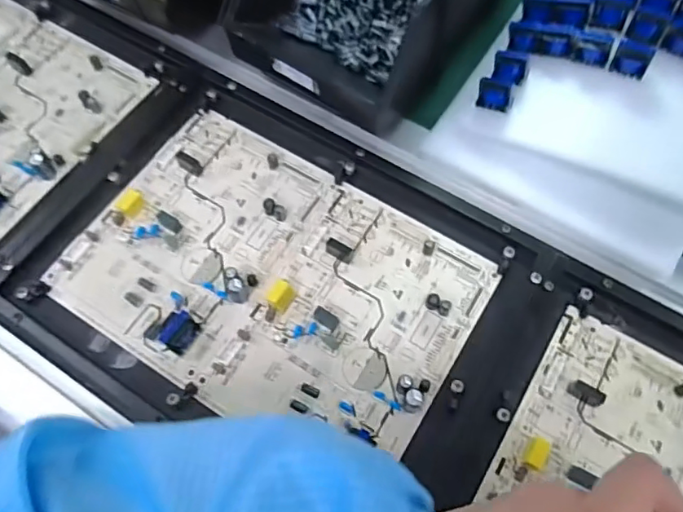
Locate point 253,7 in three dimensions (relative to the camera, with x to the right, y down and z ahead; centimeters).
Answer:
(-7.2, -20.3, 44.8)

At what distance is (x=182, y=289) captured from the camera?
0.405 metres

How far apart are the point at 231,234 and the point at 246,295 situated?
0.054 metres

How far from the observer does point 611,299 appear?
0.400m

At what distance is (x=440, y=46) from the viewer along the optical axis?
0.441 m

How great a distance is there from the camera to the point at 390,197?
1.439 feet

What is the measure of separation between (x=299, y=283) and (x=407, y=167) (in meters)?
0.129

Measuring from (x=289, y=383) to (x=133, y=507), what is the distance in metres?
0.147

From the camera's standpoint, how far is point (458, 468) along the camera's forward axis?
353 mm

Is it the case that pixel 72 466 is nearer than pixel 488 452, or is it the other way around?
pixel 72 466

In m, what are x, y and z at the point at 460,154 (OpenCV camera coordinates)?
(0.094, -0.080, 0.433)

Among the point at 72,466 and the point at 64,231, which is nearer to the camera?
the point at 72,466

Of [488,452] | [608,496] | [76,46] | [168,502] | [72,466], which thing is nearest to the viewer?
[608,496]

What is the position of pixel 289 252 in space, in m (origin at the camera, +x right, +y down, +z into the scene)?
(-0.040, -0.003, 0.419)

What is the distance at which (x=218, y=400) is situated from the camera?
372 millimetres

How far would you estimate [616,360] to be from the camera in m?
0.384

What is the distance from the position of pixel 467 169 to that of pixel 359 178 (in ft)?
0.283

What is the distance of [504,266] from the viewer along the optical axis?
40.2cm

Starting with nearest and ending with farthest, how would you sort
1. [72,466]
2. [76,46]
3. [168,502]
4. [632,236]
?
1. [168,502]
2. [72,466]
3. [632,236]
4. [76,46]

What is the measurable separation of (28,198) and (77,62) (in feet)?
0.469

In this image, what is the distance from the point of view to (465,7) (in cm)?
44.2

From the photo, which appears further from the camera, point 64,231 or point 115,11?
point 115,11

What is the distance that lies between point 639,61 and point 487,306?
0.212m
